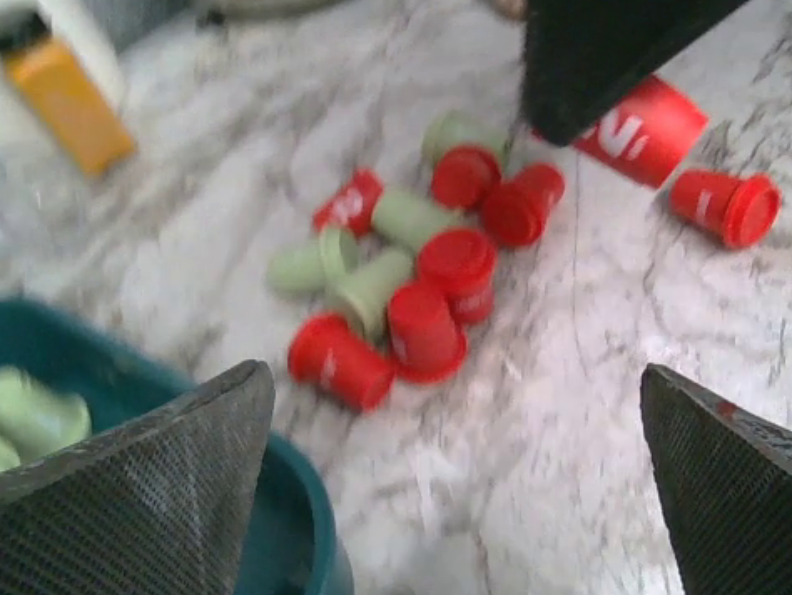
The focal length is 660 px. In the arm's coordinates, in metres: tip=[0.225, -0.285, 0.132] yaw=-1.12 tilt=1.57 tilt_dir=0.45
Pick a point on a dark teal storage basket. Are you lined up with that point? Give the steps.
Dark teal storage basket: at (29, 333)
Spot straight below the gripper: (500, 559)
Error right in the image: about -0.210 m
Error up in the image: about 0.098 m
Image right, in the arm's axes = (cos(yaw), sin(yaw)) = (cos(-1.12), sin(-1.12)) = (0.436, -0.900)
Image up, in the arm's axes = (-sin(yaw), cos(yaw)) = (0.900, 0.436)
Move = error right * image right + error up * image up = -0.210 * (0.436, -0.900) + 0.098 * (0.900, 0.436) = (-0.003, 0.232) m
Goal = tip + move = (0.225, -0.285) + (-0.003, 0.232) = (0.222, -0.053) m
Length of the move = sqrt((-0.003)^2 + 0.232^2) = 0.232 m
Lined up (within 0.02 m)? 0.232 >= 0.02, so no
